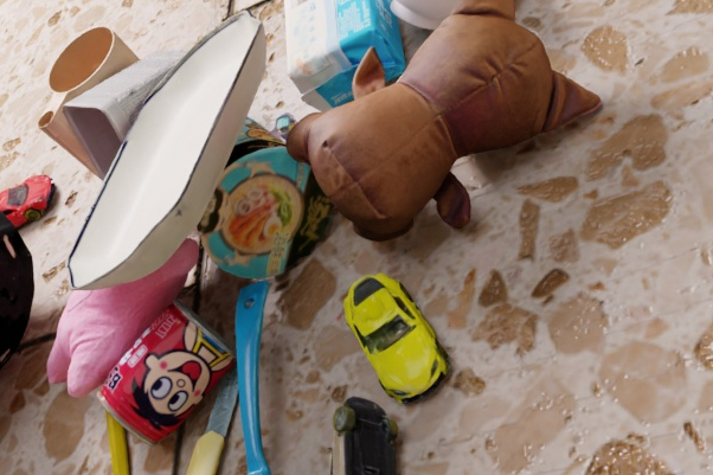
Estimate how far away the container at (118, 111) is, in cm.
99.2
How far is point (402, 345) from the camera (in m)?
0.722
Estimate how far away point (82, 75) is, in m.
1.017
